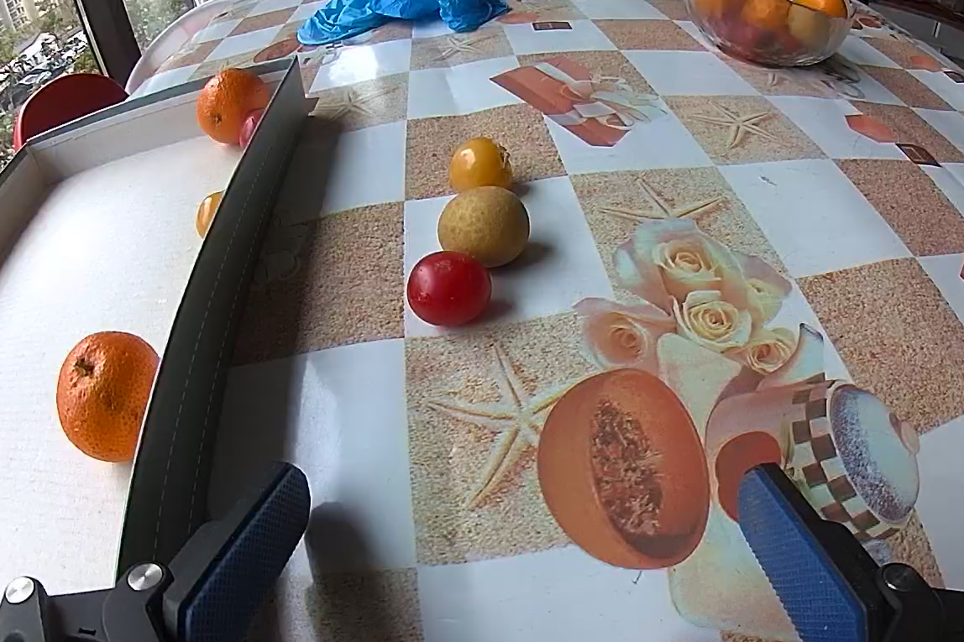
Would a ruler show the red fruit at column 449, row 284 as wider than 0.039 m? No.
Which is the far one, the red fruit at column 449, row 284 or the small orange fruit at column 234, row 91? The small orange fruit lies farther out.
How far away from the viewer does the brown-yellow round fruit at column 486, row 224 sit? That's 14.8 cm.
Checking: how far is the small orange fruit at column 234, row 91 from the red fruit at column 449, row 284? ~16.7 cm
